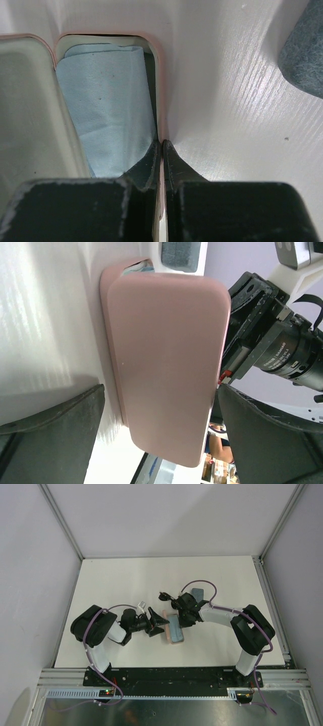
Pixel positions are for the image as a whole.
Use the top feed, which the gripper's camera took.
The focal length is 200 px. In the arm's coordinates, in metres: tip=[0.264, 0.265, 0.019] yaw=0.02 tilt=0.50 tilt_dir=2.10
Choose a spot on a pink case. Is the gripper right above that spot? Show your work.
Pink case: pixel (160, 75)
Spot straight below the gripper: (160, 137)
Offset right in the picture: about 0.001 m
Offset up in the picture: about 0.048 m
Picture right, in the arm's axes = (cos(yaw), sin(yaw)) = (cos(0.02), sin(0.02)) = (1.000, 0.020)
Picture up, in the arm's axes = (-sin(yaw), cos(yaw)) = (-0.020, 1.000)
Move = offset right * picture right + offset up * picture up = 0.001 * (1.000, 0.020) + 0.048 * (-0.020, 1.000) = (0.000, 0.048) m
New position = tip + move = (0.264, 0.265) + (0.000, 0.048) = (0.264, 0.313) m
Distance to move = sqrt(0.000^2 + 0.048^2) = 0.048 m
Lined up (within 0.02 m)? 0.048 >= 0.02, so no
